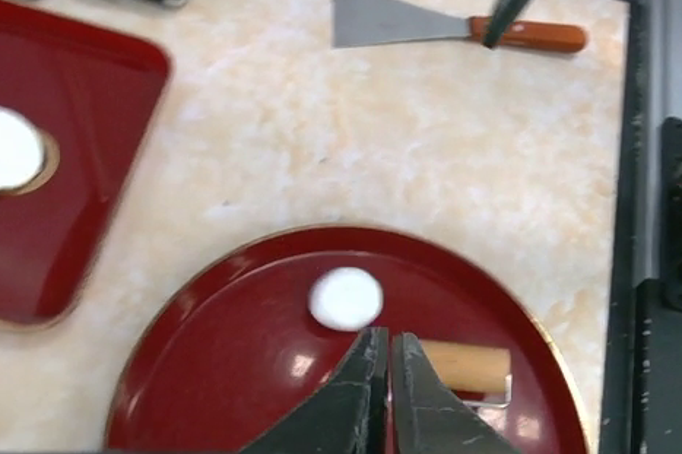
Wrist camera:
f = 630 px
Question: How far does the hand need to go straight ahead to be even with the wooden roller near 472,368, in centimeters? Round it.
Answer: 13

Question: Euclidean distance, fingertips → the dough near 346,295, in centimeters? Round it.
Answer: 28

